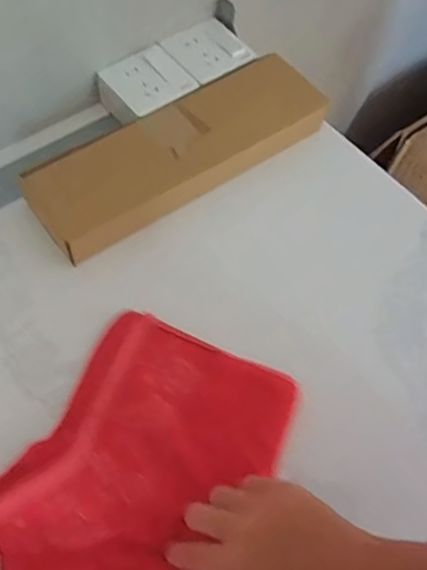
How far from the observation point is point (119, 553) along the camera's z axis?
36.5cm

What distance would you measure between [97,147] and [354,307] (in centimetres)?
30.9

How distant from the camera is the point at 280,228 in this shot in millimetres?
544

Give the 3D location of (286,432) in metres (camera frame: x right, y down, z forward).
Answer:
(0.062, 0.125, 0.433)

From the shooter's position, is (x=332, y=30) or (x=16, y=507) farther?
(x=332, y=30)

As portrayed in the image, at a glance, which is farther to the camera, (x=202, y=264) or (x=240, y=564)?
(x=202, y=264)

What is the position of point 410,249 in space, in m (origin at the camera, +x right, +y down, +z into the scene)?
(0.201, -0.035, 0.556)

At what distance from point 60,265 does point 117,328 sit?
3.88 inches

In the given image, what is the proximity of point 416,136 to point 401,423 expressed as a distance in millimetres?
691

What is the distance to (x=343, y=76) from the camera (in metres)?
1.22

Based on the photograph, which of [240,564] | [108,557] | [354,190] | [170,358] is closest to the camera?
[240,564]

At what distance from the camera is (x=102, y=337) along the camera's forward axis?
1.540 feet

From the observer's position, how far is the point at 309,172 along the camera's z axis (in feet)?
1.87

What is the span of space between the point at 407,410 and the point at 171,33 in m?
0.51

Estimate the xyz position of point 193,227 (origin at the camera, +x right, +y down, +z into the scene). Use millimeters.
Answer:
(-21, -58, 535)

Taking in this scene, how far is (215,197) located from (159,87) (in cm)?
15.8

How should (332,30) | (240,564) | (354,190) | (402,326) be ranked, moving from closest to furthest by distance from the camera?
(240,564), (402,326), (354,190), (332,30)

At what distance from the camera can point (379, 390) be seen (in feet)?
1.60

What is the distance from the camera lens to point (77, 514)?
37.1 cm

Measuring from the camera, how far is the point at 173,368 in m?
0.45

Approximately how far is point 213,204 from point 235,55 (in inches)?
8.27

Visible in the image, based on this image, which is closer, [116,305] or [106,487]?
[106,487]

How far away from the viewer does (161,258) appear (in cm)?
51.7
